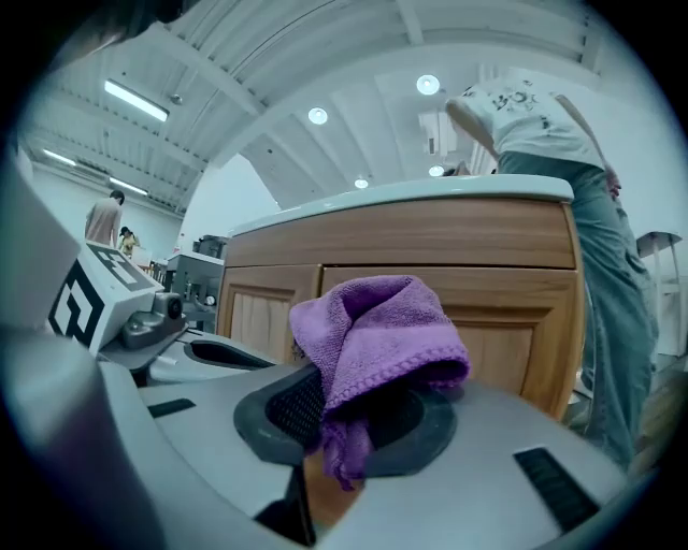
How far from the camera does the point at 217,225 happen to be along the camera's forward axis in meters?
2.656

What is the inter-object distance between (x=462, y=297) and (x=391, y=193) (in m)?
0.131

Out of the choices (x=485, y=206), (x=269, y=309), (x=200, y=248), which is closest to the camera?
(x=485, y=206)

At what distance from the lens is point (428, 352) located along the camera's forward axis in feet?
0.198

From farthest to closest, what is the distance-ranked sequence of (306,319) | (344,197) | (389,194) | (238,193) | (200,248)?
(238,193) > (200,248) > (344,197) > (389,194) > (306,319)

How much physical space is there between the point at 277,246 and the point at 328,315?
18.6cm

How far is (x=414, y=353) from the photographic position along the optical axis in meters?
0.062

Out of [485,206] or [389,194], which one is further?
[389,194]

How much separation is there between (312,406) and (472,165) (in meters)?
6.295

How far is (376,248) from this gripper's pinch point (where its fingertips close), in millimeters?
110

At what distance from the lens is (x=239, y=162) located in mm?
2934

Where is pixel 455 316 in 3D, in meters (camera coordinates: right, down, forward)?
(0.095, 0.035, 0.125)

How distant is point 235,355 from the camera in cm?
11.3

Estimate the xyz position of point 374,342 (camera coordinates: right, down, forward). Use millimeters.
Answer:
(14, 33, 78)

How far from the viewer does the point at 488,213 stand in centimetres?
12.2

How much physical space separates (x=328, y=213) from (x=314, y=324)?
0.158 meters

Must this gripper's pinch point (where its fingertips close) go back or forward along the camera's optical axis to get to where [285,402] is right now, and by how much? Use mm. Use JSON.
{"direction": "back", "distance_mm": 50}

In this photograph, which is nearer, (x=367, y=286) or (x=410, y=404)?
(x=410, y=404)

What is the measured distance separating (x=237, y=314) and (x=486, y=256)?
38.4 centimetres

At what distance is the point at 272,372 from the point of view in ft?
0.245

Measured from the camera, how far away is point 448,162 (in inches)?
161.63

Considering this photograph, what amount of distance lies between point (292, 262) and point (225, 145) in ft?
10.974

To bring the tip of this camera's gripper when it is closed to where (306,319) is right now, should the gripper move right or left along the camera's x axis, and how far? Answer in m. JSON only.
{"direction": "left", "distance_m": 0.019}

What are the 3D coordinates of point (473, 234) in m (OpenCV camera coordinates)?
(0.118, -0.040, 0.127)

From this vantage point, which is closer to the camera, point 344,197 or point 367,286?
point 367,286

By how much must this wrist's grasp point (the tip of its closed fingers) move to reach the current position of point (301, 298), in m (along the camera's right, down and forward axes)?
(-0.050, -0.026, 0.092)

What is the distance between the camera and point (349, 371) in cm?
6.9
